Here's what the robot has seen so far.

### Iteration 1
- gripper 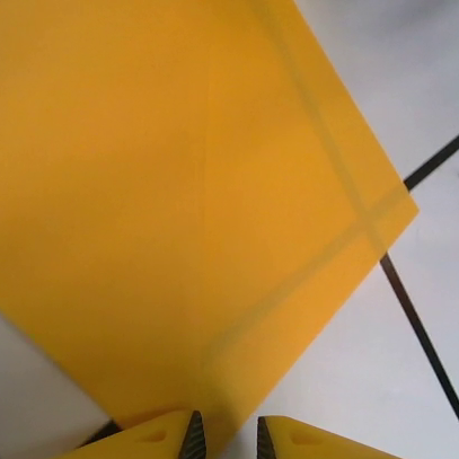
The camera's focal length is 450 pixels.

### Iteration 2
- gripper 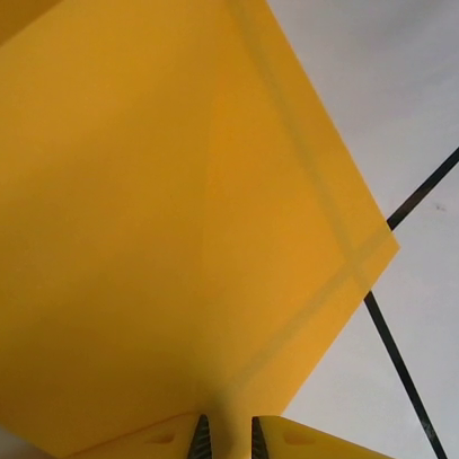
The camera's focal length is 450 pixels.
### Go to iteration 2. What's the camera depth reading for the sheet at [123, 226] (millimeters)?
about 84 mm

